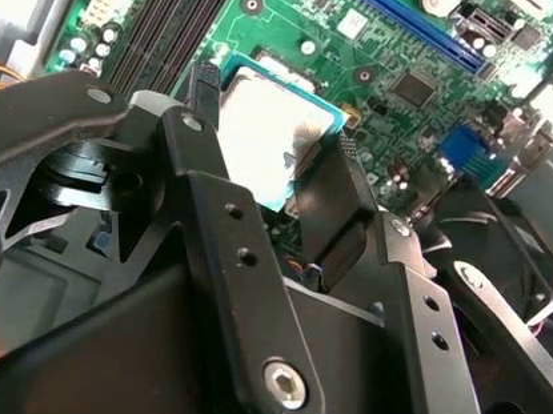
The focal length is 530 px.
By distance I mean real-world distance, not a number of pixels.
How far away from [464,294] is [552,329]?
0.117 meters

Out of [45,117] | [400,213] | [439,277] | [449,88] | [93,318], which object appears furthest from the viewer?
[400,213]

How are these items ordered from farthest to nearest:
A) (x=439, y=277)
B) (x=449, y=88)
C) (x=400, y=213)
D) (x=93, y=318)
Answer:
1. (x=400, y=213)
2. (x=449, y=88)
3. (x=439, y=277)
4. (x=93, y=318)

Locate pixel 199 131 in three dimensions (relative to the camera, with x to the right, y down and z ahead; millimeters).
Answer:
(-16, -16, 109)

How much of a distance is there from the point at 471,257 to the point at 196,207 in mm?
205

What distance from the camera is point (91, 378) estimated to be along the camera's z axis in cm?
6.1

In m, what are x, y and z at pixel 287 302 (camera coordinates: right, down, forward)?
(0.001, 0.014, 0.078)

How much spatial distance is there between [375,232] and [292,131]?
0.040 meters

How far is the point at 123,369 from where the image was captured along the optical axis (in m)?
0.064

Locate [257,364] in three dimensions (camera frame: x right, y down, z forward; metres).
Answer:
(-0.002, 0.019, 0.066)

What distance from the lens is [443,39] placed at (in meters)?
0.274

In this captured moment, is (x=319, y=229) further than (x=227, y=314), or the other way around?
(x=319, y=229)

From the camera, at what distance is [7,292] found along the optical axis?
0.333m

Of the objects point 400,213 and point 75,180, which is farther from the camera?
point 400,213

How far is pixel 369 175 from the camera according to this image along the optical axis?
0.333 m

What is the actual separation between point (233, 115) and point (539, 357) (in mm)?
89

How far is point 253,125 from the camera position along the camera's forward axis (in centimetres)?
14.4

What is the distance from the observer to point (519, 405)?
0.105m

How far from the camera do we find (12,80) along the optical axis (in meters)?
0.278

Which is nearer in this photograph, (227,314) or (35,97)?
(227,314)

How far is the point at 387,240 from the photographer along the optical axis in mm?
118

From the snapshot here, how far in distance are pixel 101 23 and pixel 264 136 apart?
0.528 ft

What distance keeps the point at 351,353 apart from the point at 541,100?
26.8cm
